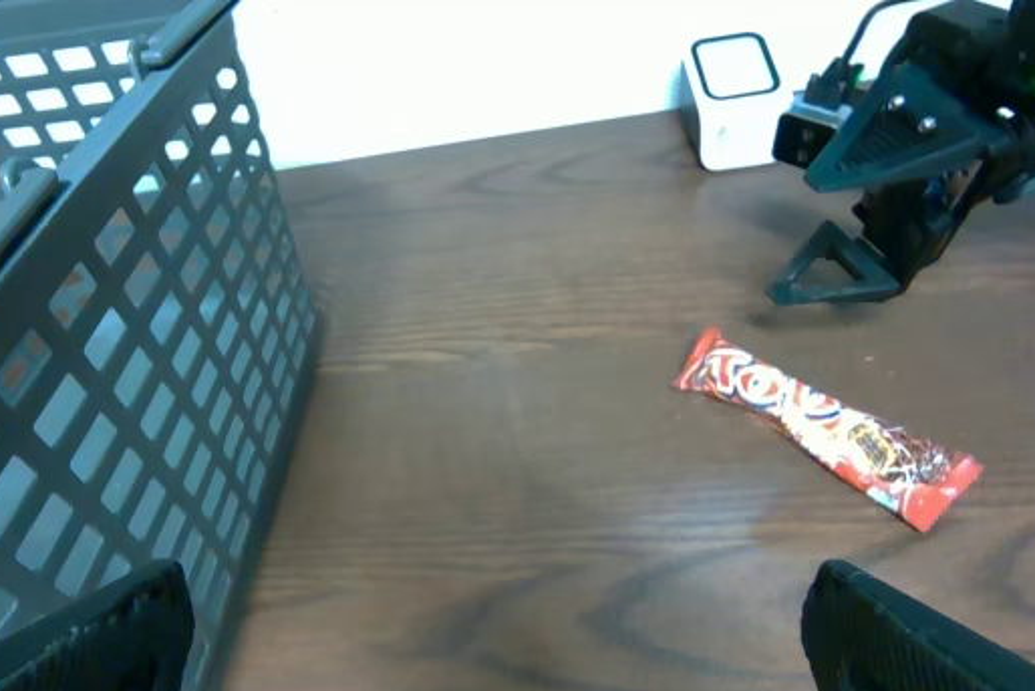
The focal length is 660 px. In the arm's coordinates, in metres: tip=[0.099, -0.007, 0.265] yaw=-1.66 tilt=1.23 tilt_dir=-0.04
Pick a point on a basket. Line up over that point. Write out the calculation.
Basket: at (81, 329)
Spot straight below the gripper: below the picture
Offset right in the picture ≈ -0.159 m
Offset up in the picture ≈ 0.131 m
Picture right, in the arm's axes = (cos(yaw), sin(yaw)) = (cos(-1.66), sin(-1.66)) = (-0.089, -0.996)
Picture up, in the arm's axes = (-sin(yaw), cos(yaw)) = (0.996, -0.089)
Move = offset right × picture right + offset up × picture up = -0.159 × (-0.089, -0.996) + 0.131 × (0.996, -0.089) = (0.145, 0.147) m
Target = tip + move = (0.099, -0.007) + (0.145, 0.147) = (0.244, 0.140) m
Distance to move = √(0.145² + 0.147²) = 0.206 m
Lined up already (within 0.02 m)? 0.206 ≥ 0.02, so no
